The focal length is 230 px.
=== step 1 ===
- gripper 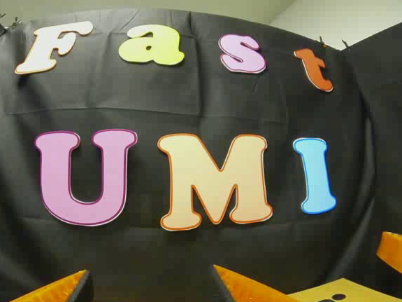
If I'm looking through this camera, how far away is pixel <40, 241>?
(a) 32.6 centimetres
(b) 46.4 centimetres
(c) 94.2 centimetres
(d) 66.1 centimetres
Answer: b
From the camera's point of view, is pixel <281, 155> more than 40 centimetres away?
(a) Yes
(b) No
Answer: a
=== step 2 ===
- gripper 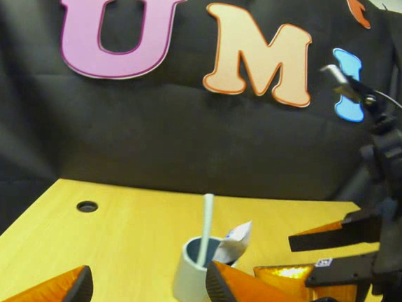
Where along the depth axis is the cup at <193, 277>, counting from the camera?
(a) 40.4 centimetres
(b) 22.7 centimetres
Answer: b
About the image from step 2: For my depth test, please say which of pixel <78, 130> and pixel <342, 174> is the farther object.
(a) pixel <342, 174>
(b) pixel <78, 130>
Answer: a
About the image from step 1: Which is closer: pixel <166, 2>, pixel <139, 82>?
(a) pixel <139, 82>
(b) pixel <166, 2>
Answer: a
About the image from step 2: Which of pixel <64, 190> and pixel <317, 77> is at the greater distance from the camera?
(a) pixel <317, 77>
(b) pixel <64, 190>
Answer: a
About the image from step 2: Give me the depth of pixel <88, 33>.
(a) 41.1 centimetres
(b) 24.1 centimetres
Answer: a
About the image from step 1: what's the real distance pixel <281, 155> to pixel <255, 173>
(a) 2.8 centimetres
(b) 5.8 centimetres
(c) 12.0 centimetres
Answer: c
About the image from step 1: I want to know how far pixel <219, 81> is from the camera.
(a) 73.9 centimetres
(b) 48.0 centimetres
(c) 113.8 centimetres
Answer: a
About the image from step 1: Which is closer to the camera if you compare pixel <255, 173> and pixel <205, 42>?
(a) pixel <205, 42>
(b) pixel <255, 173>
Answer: b
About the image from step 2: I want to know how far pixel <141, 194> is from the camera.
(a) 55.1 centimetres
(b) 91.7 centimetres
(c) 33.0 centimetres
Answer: a
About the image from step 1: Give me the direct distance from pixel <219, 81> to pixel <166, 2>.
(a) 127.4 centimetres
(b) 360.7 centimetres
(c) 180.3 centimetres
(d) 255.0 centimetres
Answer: a
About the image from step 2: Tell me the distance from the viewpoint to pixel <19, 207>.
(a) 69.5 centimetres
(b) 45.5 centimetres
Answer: b
